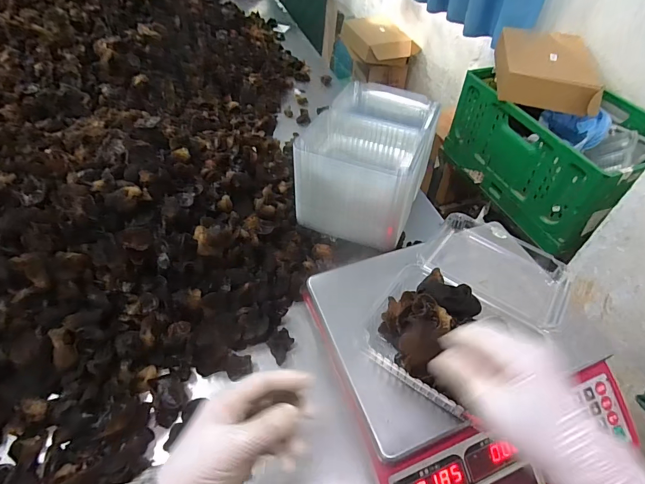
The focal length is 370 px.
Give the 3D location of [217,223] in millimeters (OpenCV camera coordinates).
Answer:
(-155, -27, 572)

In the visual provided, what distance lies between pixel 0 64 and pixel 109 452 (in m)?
0.860

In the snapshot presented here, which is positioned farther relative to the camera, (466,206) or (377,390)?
(466,206)

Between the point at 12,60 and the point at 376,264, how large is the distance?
91.9cm

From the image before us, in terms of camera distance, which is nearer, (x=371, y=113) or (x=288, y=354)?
(x=288, y=354)

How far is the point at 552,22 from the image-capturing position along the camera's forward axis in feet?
4.351

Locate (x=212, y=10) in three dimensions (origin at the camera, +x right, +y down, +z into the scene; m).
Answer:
(-0.291, -0.625, 1.049)

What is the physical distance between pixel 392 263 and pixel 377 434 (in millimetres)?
193

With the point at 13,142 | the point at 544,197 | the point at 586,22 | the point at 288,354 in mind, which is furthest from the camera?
the point at 586,22

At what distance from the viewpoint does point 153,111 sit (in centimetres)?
85.4

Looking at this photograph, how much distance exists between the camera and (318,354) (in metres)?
0.499

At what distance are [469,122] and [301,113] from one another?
2.182 ft

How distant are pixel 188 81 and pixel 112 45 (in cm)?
16.3

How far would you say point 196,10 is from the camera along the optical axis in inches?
41.87

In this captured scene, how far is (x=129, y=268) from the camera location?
20.20 inches

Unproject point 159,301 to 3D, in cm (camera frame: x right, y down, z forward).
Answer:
(-21.5, 8.0, 51.2)

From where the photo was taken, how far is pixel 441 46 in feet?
6.060

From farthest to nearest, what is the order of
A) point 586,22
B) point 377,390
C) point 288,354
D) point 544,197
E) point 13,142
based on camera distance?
point 586,22 > point 544,197 > point 13,142 > point 288,354 > point 377,390

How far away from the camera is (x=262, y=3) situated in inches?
63.46

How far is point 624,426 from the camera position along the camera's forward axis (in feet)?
1.252

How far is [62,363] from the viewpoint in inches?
18.14

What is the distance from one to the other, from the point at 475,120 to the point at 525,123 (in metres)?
0.203

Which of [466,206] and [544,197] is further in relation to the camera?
[466,206]
